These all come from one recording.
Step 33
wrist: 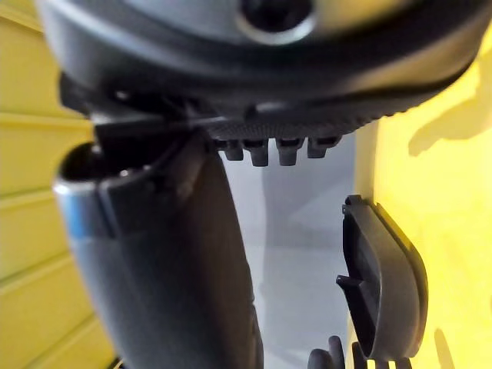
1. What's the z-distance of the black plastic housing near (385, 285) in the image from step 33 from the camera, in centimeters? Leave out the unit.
21.4
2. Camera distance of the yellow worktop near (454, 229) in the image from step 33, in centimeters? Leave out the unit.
16.2
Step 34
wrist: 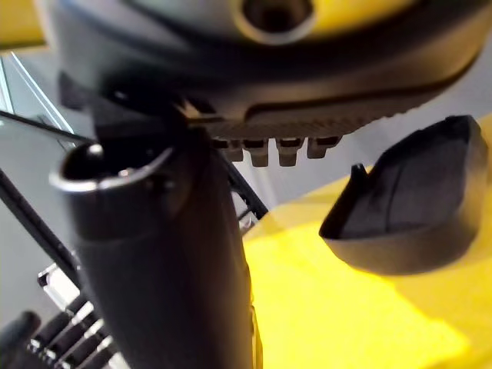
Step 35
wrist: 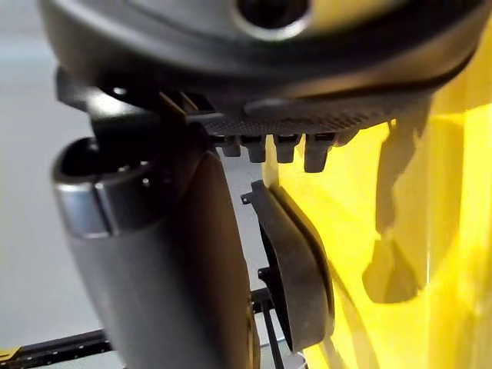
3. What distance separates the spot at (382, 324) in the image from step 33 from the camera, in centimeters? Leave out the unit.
21.5
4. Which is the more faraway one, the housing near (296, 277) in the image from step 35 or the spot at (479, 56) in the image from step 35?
housing near (296, 277) in the image from step 35
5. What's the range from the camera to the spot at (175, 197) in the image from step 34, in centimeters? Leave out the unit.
5.0
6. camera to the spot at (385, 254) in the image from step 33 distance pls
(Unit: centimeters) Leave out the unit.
23.4
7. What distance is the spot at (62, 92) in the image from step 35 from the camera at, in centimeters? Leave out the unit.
5.7
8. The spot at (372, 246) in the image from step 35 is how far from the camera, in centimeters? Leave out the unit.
14.9
